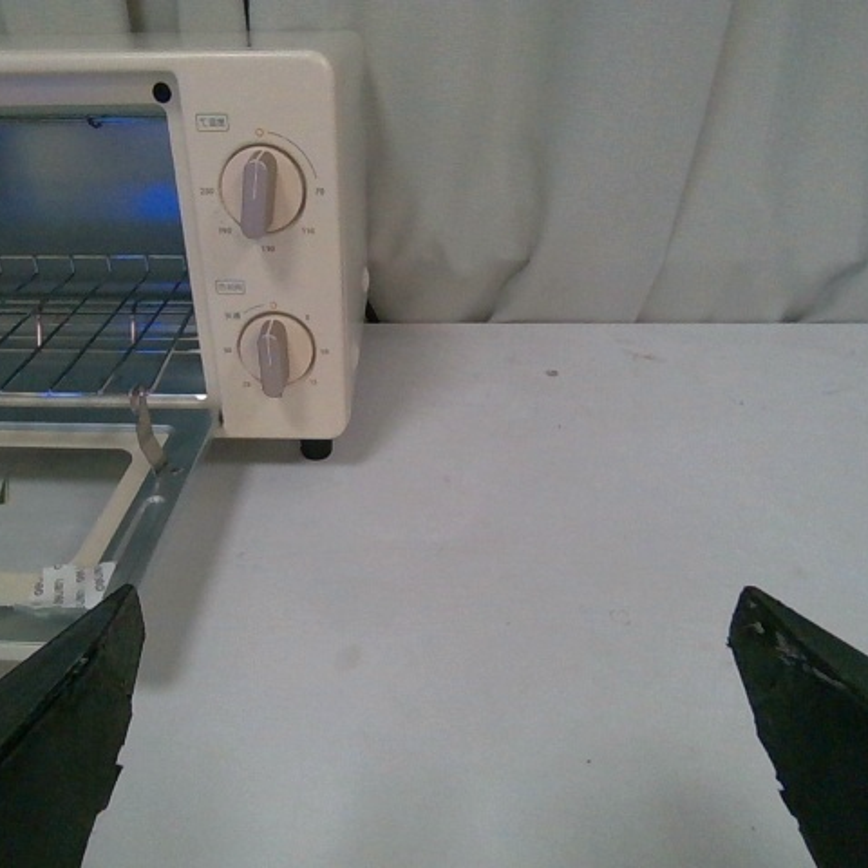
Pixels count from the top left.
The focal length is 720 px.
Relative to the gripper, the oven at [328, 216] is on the left.
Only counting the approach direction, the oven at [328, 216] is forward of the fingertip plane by 236 millimeters.
